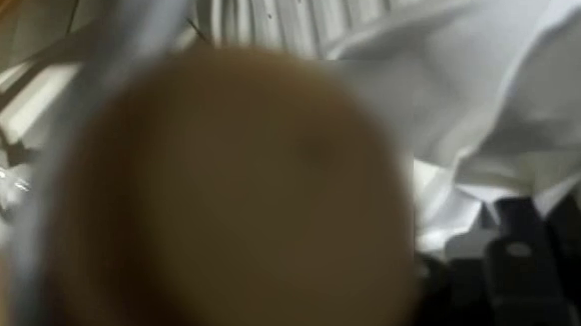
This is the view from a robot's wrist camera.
Prompt: How far into the scene is point 470,298, counting from the camera? Reply in plain English.
Response: 0.121 metres, roughly.

Prompt: please estimate depth for point 415,72
Reply in plain English.
Response: Roughly 0.146 metres from the viewpoint.

Prompt: Does point 267,24 appear deeper in the image than point 563,187?
Response: yes

Prompt: Does the gap between the lens and point 447,123 exceed 0.09 metres?
Response: yes

